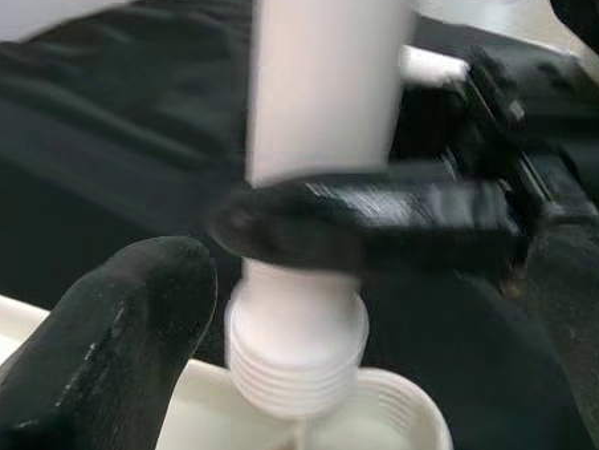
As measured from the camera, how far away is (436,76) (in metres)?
0.15

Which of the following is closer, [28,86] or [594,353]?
[594,353]

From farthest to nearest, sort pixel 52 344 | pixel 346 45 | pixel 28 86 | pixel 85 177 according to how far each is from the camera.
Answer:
pixel 28 86
pixel 85 177
pixel 346 45
pixel 52 344

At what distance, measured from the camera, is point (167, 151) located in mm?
405

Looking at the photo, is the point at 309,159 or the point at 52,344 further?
the point at 309,159

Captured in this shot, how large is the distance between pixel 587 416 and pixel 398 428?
0.442 ft

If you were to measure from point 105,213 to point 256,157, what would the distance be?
248 millimetres

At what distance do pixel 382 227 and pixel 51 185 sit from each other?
12.95 inches

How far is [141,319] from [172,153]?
344 millimetres

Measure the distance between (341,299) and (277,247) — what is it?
0.127 ft

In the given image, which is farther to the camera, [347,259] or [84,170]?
[84,170]

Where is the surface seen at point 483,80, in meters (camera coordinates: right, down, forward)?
(0.048, -0.038, 0.137)

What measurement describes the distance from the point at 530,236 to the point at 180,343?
0.08m

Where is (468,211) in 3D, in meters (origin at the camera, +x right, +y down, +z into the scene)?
(0.037, -0.003, 0.117)

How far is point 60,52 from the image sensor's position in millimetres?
549

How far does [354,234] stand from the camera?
0.12 meters

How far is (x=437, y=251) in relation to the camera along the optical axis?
119mm

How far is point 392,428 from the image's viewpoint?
20.6 cm

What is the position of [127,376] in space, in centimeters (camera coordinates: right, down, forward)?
(-2.1, 1.9, 6.8)

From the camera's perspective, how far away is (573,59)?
136 mm

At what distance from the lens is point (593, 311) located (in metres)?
0.08

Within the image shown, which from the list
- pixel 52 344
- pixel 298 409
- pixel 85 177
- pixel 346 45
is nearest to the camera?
pixel 52 344

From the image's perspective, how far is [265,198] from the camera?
12.5cm
